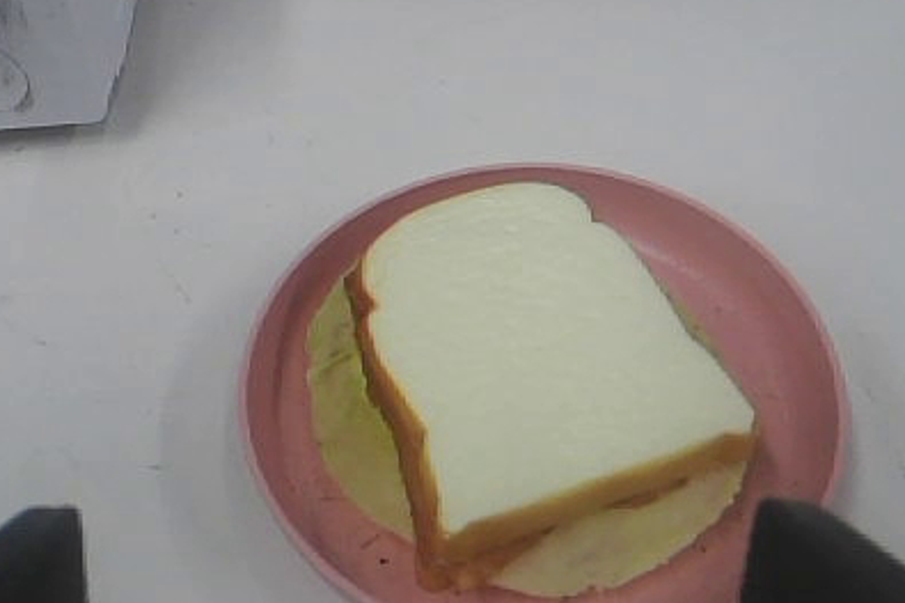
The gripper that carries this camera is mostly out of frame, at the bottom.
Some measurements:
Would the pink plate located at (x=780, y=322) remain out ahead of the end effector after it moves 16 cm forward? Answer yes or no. Yes
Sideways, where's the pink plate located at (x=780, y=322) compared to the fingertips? 14.1 cm to the right
